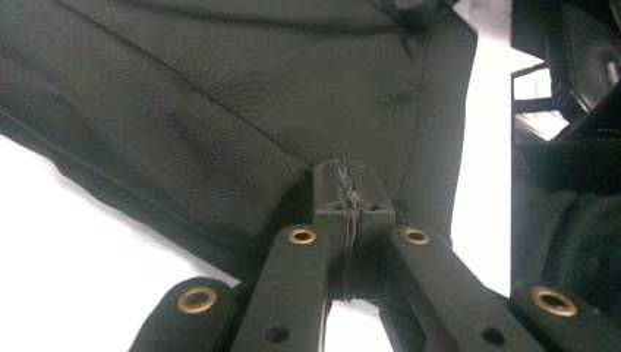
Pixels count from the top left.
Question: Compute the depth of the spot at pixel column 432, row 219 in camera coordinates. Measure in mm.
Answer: 129 millimeters.

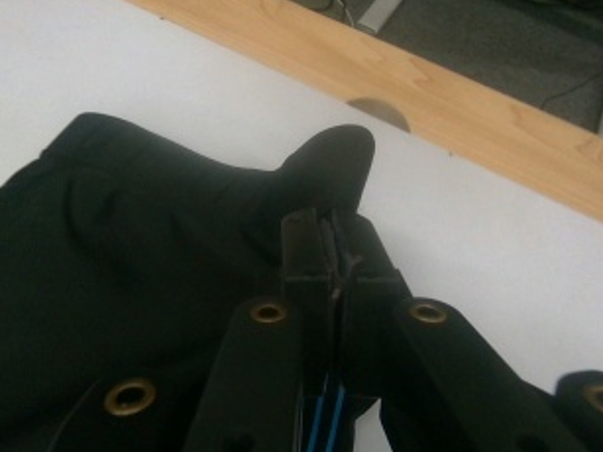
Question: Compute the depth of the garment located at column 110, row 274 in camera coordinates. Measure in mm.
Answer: 179 millimeters.

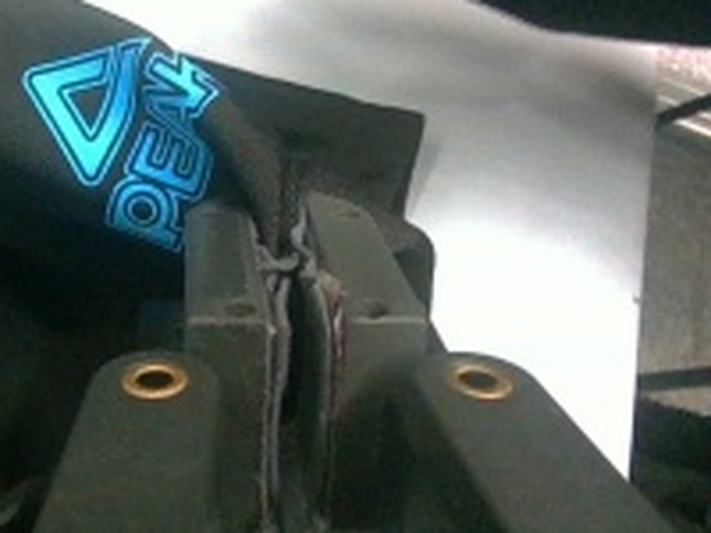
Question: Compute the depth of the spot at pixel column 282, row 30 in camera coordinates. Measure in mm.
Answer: 253 millimeters.

